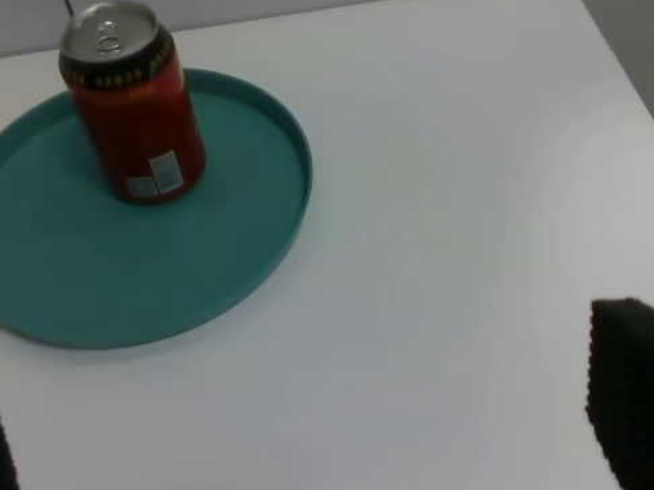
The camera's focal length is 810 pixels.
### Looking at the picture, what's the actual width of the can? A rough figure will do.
I'd estimate 2 inches.

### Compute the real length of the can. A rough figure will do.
It measures roughly 5 inches.

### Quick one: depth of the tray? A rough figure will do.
Around 18 inches.

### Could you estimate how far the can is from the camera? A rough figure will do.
Its depth is about 17 inches.

